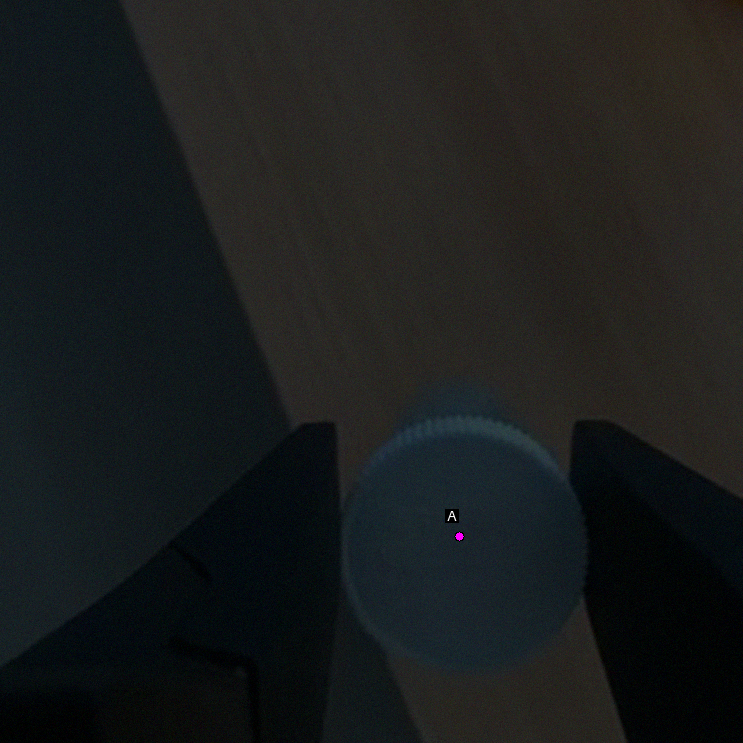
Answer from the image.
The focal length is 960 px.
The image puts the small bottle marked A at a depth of 10 cm.
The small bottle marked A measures 3 cm across.
